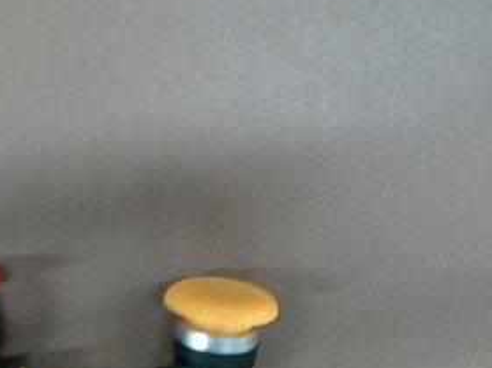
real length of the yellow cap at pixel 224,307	0.038 m
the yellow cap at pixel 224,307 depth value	0.228 m
